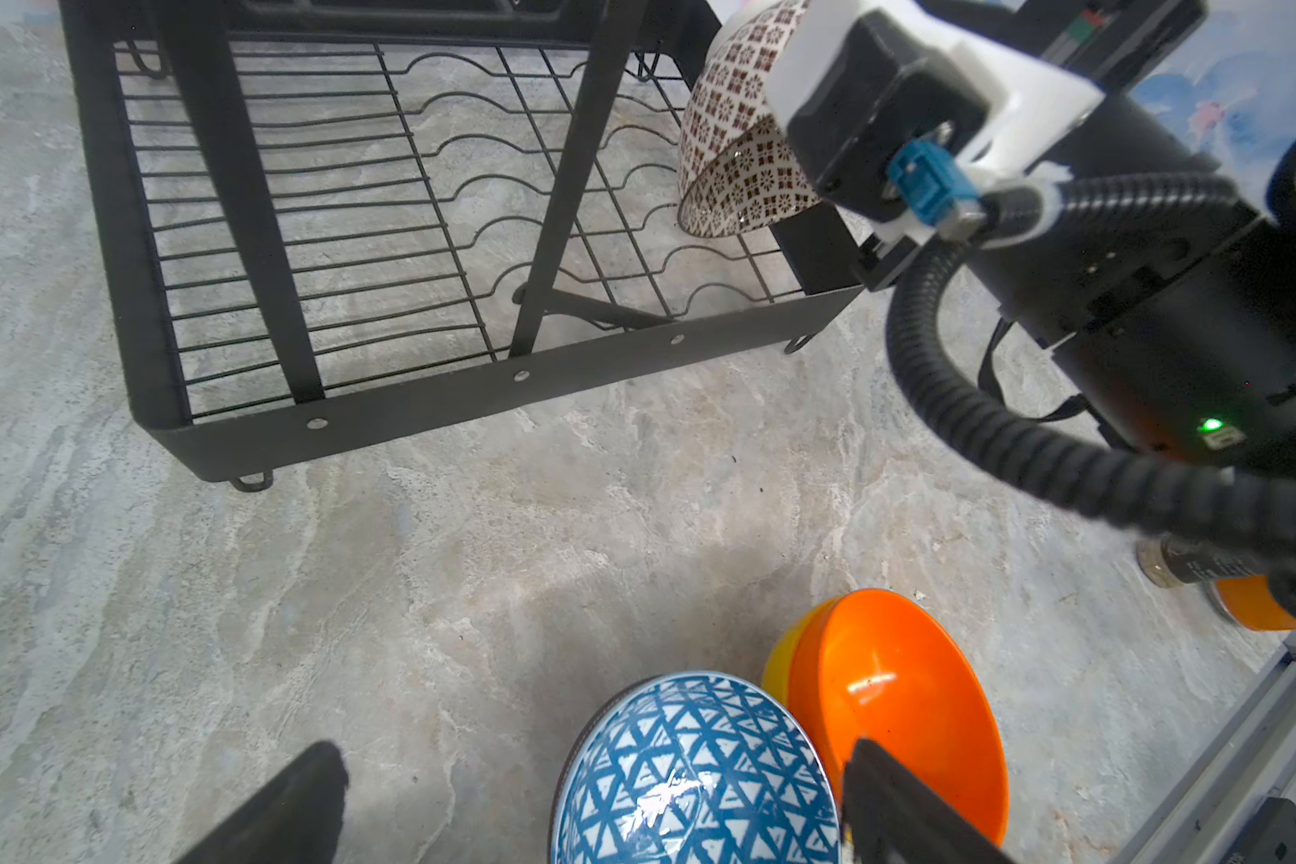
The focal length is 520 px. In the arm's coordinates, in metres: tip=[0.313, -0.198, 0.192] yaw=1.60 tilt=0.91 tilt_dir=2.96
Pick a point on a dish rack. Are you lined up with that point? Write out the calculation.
Dish rack: at (507, 390)
Where the gripper would land if it went straight down: (495, 737)
Error right in the image ~ -0.009 m (as if seen from straight overhead; perspective puts the point's pixel right of the landing spot)
Error up in the image ~ 0.154 m
Image right, in the arm's axes = (cos(yaw), sin(yaw)) = (cos(1.60), sin(1.60)) = (-0.029, 1.000)
Image up, in the arm's axes = (-sin(yaw), cos(yaw)) = (-1.000, -0.029)
Move = error right * image right + error up * image up = -0.009 * (-0.029, 1.000) + 0.154 * (-1.000, -0.029) = (-0.154, -0.013) m
New position = tip + move = (0.313, -0.198) + (-0.154, -0.013) = (0.159, -0.211) m
Length of the move = sqrt((-0.154)**2 + (-0.013)**2) = 0.155 m
Lined up (within 0.02 m)? 0.155 >= 0.02, so no
